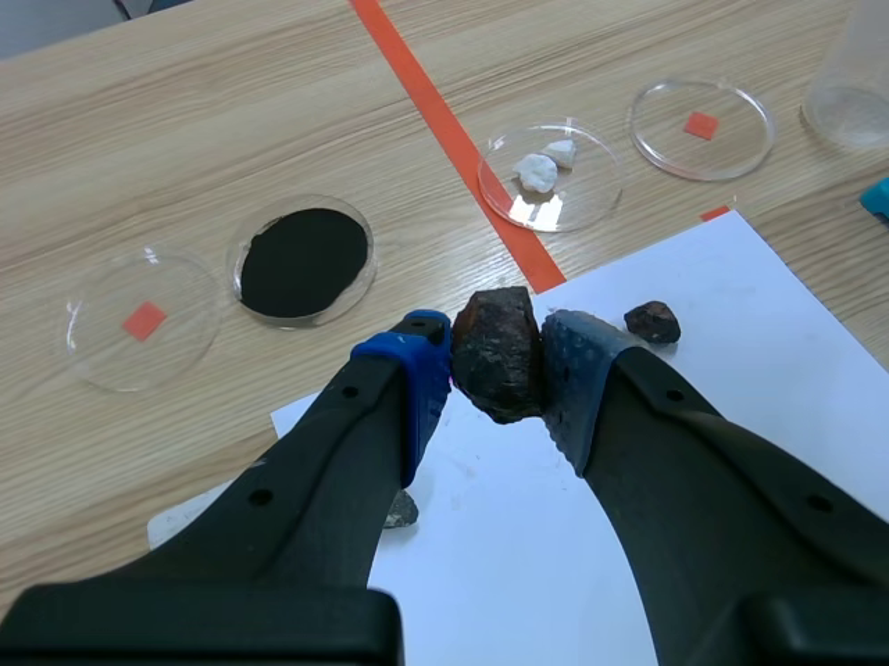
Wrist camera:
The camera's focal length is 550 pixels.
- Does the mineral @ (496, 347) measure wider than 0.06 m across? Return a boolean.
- false
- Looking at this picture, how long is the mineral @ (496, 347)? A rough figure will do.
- 0.04 m
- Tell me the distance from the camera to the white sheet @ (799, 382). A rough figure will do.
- 0.28 m
